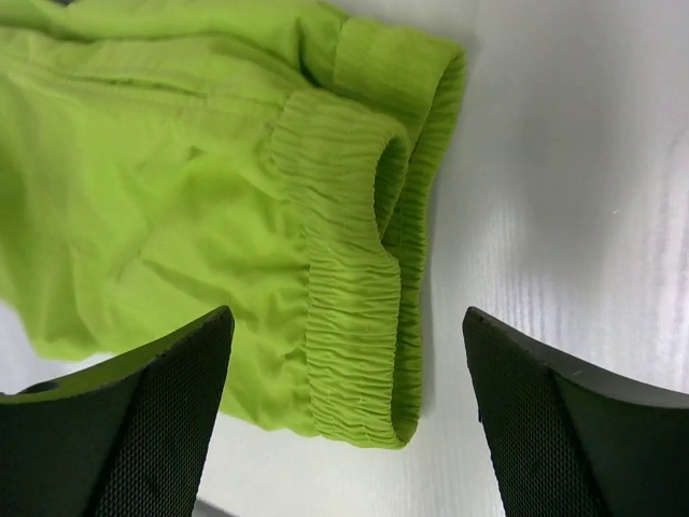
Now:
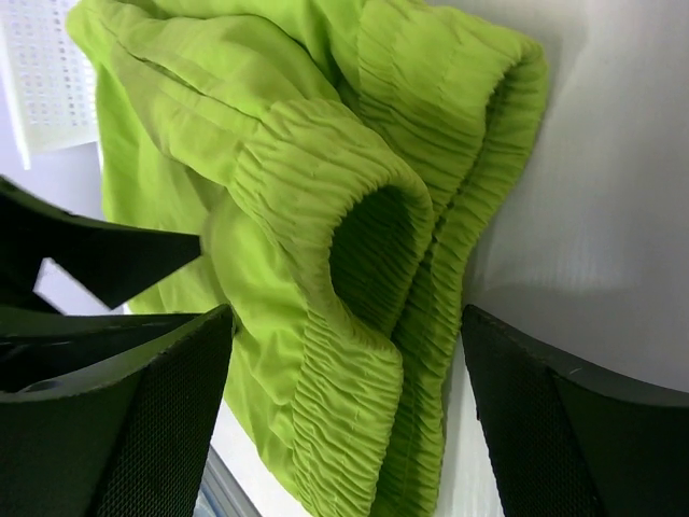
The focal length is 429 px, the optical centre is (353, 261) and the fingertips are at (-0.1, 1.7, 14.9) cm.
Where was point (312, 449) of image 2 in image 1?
[331, 372]
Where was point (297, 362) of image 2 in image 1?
[301, 309]
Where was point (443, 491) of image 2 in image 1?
[422, 390]
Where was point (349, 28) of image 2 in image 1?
[328, 41]
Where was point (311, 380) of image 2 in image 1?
[320, 316]
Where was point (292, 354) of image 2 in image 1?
[294, 305]
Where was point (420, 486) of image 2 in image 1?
[409, 388]
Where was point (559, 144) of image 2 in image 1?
[473, 112]
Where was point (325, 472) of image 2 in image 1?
[347, 383]
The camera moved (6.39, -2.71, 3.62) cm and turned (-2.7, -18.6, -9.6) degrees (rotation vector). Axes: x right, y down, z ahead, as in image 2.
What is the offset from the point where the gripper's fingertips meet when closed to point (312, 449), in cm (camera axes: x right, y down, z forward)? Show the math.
Same point in image 1: (331, 372)
Lens distortion: small
Corrected for the turn = (331, 372) rotated by (2.7, 18.6, 9.6) degrees = (455, 360)
Disparity in x = 455 − 312 = 143 px
Pixels from centre = 455 − 353 = 102 px
Depth = (focal length × move right − pixels from centre × move ahead) ÷ disparity = (429 × 6.39 − 102 × 3.62) ÷ 143 = (2741.31 − 369.24) ÷ 143 = 2372.07 ÷ 143 = 16.6 cm
Right of the camera = (x − centre x) × depth ÷ focal length = (312 − 353) × 16.6 ÷ 429 = -1.6 cm
Down from the camera = (y − centre y) × depth ÷ focal length = (449 − 261) × 16.6 ÷ 429 = 7.3 cm
From the fingertips = (right, down, depth) − fingertips = (-1.6, 7.3, 16.6) − (-0.1, 1.7, 14.9) = (-1.5, 5.6, 1.7) cm
Between the fingers? no
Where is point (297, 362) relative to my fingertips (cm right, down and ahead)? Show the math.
Same point in image 1: (301, 309)
Lens distortion: small
Corrected for the turn = (301, 309) rotated by (2.7, 18.6, 9.6) degrees = (435, 291)
Disparity in x = 435 − 297 = 138 px
Pixels from centre = 435 − 353 = 82 px
Depth = (focal length × move right − pixels from centre × move ahead) ÷ disparity = (429 × 6.39 − 82 × 3.62) ÷ 138 = (2741.31 − 296.84) ÷ 138 = 2444.47 ÷ 138 = 17.7 cm
Right of the camera = (x − centre x) × depth ÷ focal length = (297 − 353) × 17.7 ÷ 429 = -2.3 cm
Down from the camera = (y − centre y) × depth ÷ focal length = (362 − 261) × 17.7 ÷ 429 = 4.2 cm
From the fingertips = (right, down, depth) − fingertips = (-2.3, 4.2, 17.7) − (-0.1, 1.7, 14.9) = (-2.2, 2.5, 2.8) cm
Between the fingers? no
